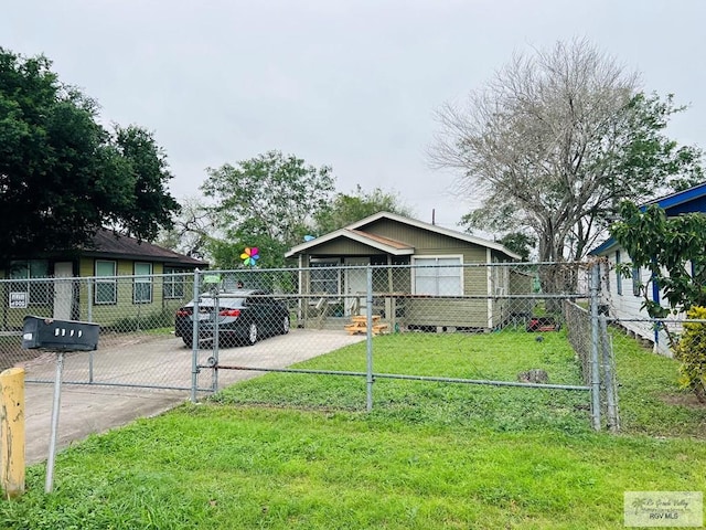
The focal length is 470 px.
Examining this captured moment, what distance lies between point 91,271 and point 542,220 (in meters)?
17.4

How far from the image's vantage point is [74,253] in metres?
14.1

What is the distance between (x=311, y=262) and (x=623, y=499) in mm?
13651

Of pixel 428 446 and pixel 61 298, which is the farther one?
pixel 61 298

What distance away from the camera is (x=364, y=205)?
32344 millimetres

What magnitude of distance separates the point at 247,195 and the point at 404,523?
27994mm

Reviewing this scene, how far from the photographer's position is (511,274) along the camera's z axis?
703 inches

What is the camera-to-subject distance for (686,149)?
2177 centimetres

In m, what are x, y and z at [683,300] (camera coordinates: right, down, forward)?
(3.69, 0.40, 5.22)

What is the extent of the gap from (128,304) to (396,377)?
14.4 meters

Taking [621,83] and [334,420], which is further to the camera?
[621,83]

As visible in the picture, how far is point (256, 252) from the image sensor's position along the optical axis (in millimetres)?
18484

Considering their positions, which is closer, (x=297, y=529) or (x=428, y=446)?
(x=297, y=529)

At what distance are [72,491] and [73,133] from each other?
33.3 feet

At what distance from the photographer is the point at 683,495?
10.2 feet

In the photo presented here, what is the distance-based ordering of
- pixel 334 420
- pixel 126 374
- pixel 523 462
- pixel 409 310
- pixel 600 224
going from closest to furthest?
pixel 523 462 → pixel 334 420 → pixel 126 374 → pixel 409 310 → pixel 600 224

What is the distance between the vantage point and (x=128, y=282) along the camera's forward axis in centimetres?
1722

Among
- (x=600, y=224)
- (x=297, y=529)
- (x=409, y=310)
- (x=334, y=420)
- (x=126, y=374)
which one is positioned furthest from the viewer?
(x=600, y=224)

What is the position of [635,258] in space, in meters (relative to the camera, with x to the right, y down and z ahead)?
(3.13, -0.07, 5.16)

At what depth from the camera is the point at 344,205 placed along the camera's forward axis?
3192 centimetres

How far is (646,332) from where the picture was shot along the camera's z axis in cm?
1029

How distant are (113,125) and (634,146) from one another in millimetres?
20429

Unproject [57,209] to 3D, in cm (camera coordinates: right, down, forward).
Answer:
(-732, -138, 1157)
